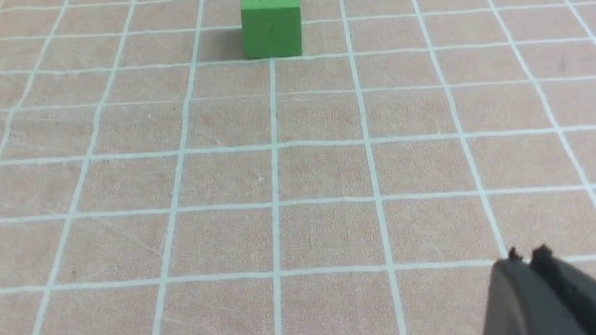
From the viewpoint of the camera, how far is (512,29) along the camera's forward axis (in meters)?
0.388

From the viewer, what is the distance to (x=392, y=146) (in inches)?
12.60

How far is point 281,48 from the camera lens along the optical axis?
37.5 cm

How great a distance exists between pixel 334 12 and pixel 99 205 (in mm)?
203

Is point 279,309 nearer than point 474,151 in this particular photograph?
Yes

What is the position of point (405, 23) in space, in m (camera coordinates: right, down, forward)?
(0.068, -0.092, 0.398)

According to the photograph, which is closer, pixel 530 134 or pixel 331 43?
pixel 530 134

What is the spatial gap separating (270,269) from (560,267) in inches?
6.98

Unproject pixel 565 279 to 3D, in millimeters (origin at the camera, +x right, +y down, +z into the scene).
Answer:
(42, 18, 100)

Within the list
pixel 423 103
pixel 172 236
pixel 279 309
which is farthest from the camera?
pixel 423 103

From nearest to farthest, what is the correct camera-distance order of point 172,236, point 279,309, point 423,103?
point 279,309, point 172,236, point 423,103

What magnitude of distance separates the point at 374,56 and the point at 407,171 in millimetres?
97

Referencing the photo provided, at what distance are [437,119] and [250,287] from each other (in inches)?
5.47

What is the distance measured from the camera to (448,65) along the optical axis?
365 mm

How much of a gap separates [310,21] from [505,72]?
0.126 metres

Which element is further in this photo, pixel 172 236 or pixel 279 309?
pixel 172 236

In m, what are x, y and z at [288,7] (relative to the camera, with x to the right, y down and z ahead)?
(-0.005, -0.092, 0.356)

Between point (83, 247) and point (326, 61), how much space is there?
0.177 meters

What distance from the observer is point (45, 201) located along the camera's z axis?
30.3 centimetres

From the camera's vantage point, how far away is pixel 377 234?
281mm

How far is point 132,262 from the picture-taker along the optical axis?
0.906ft

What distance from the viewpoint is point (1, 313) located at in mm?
260

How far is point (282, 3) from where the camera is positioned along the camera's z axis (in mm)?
359
